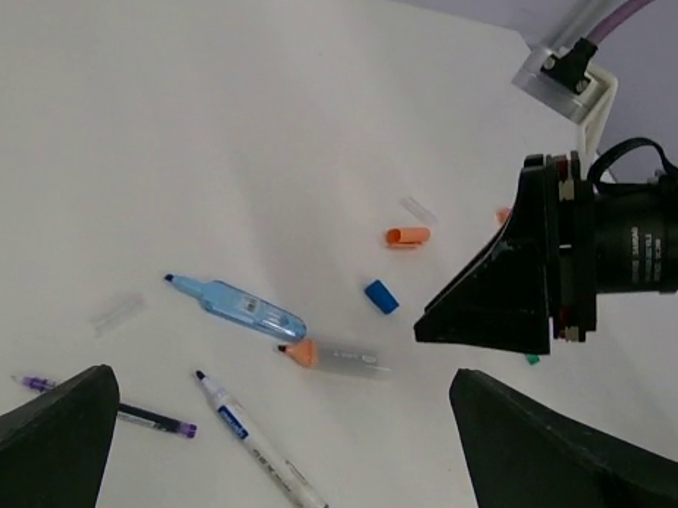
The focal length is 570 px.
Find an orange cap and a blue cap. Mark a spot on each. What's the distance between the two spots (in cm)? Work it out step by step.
Orange cap: pixel (414, 237), depth ≈ 55.9 cm
Blue cap: pixel (374, 291), depth ≈ 51.3 cm
Difference in the image plane ≈ 7.1 cm
Depth difference = 55.9 - 51.3 = 4.6 cm
Total distance = sqrt(difference in the image plane^2 + depth difference^2) = sqrt(7.1^2 + 4.6^2) = 8.5 cm
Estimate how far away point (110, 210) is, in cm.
45.4
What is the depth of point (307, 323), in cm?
47.6
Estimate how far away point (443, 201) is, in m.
0.633
